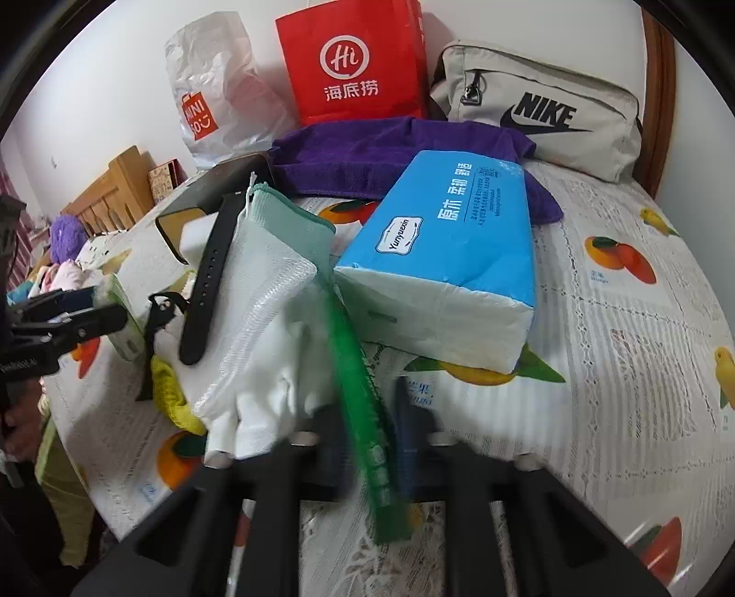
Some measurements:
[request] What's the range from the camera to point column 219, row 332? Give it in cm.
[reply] ~13.5 centimetres
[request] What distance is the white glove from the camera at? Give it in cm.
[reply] ~11.1 centimetres
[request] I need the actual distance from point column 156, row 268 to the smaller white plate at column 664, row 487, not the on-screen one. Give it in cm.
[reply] no smaller white plate in view
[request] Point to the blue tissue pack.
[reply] column 454, row 248
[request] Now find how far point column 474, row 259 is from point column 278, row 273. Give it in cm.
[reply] ~8.4 centimetres
